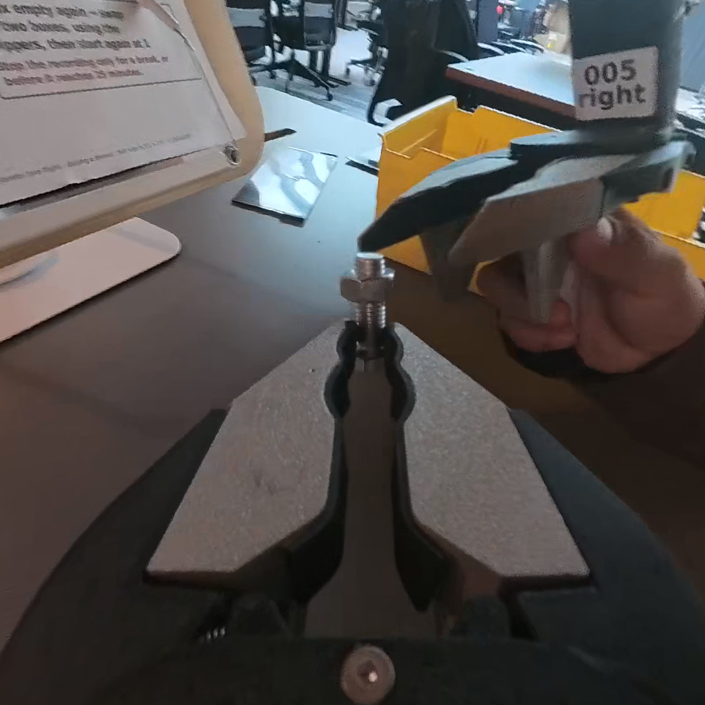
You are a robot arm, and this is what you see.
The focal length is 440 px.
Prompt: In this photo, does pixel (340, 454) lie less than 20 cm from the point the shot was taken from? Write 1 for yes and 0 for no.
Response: 1

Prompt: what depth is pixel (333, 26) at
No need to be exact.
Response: Somewhere near 363 cm.

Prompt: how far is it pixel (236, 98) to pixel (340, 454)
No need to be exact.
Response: Somewhere around 32 cm.

